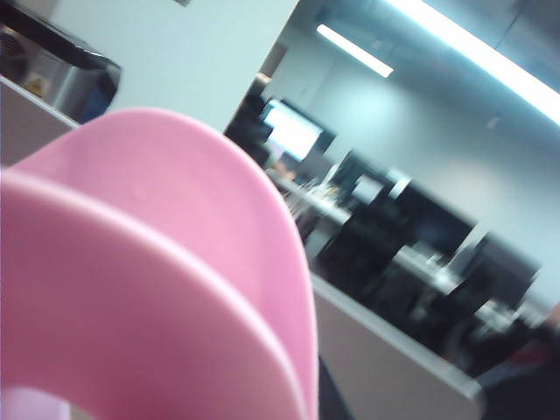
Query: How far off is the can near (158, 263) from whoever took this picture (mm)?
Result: About 60 millimetres
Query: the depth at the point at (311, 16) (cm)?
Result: About 424.9 centimetres
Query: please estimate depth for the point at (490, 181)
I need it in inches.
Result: About 149.1 inches
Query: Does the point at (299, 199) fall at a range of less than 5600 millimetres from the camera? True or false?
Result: True
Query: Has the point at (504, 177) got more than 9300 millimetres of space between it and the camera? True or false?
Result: False
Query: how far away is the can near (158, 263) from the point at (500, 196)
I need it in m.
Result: About 4.233 metres
